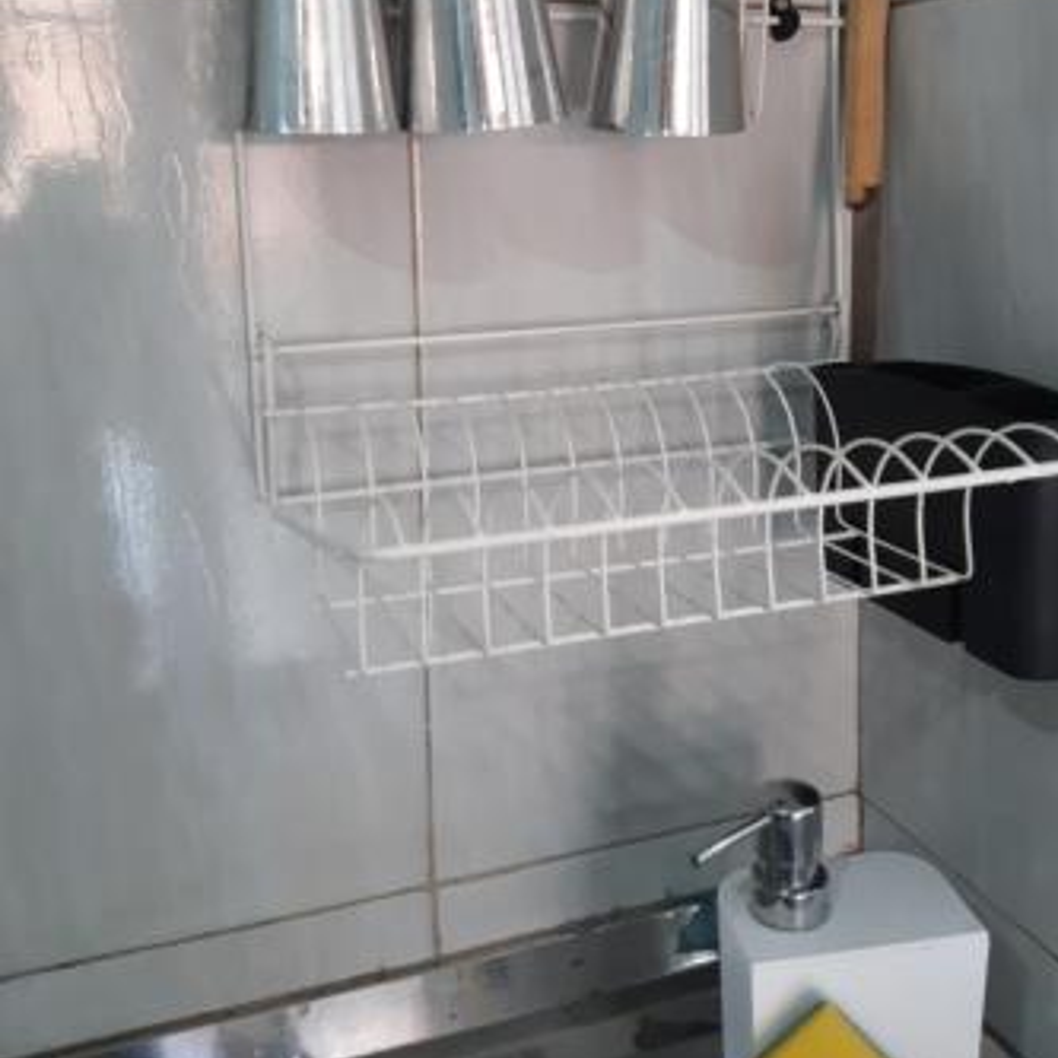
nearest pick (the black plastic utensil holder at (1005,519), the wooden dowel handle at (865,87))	The black plastic utensil holder.
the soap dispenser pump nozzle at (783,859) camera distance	775mm.
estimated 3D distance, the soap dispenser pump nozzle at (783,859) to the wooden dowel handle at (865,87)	378mm.
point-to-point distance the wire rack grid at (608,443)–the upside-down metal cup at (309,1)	280mm.
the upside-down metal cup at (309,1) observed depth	740mm.
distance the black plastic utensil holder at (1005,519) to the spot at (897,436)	78mm.
